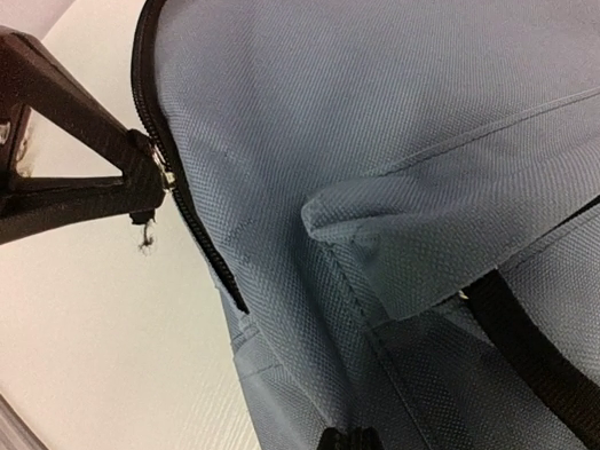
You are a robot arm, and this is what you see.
Prompt: Tapping the black zipper track near column 151, row 104 on its right edge sends it which way, away from the centre or toward the centre of the image?
A) toward the centre
B) away from the centre
Response: B)

Prompt: Drag the bag near column 520, row 379 horizontally toward the nearest side edge of the frame. Which of its sides is at the back, right or left?
A) right
B) left
Response: B)

Prompt: If the robot shifts sideways to the camera's right, does it go toward or away from the black zipper track near column 151, row 104?
A) away from
B) toward
Response: A)

